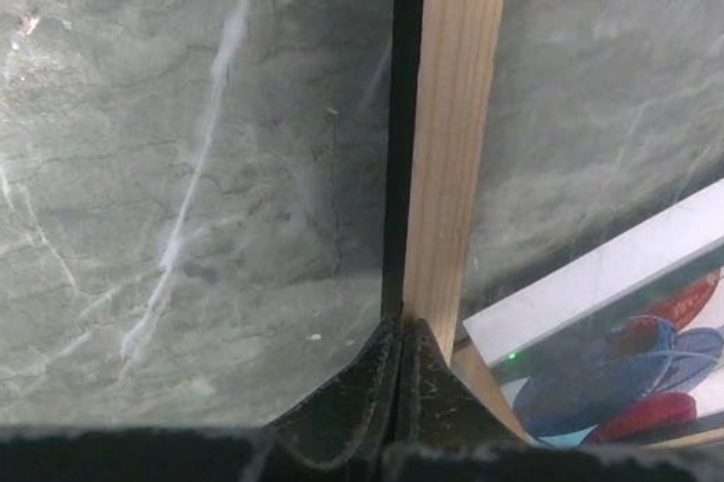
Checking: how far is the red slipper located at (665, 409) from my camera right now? 10 in.
